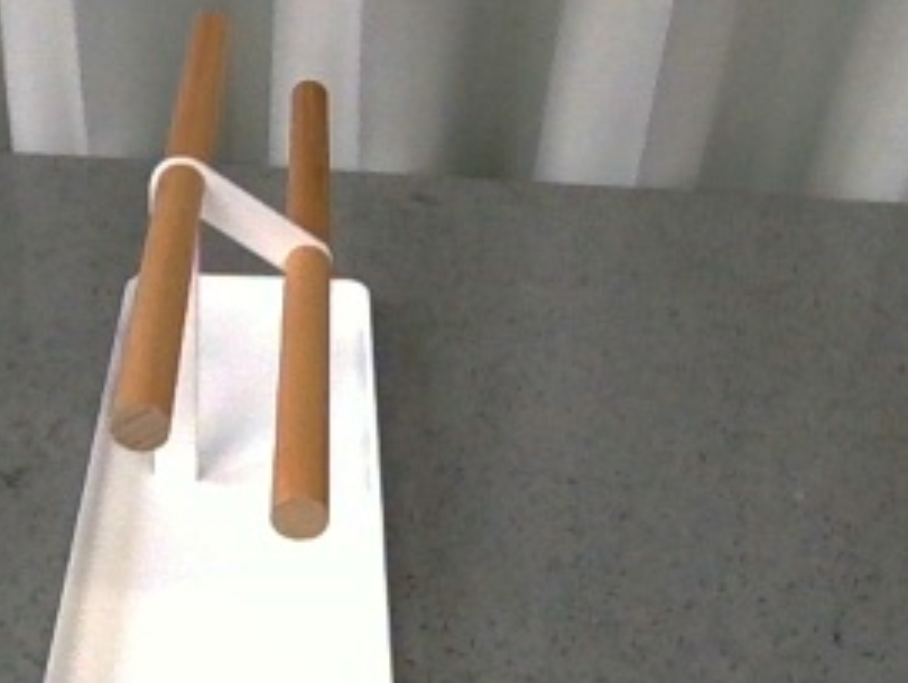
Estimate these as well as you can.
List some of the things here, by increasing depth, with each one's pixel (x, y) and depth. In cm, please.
1. brown wooden rod: [142, 408]; 32.4 cm
2. brown wooden rod: [300, 465]; 34.1 cm

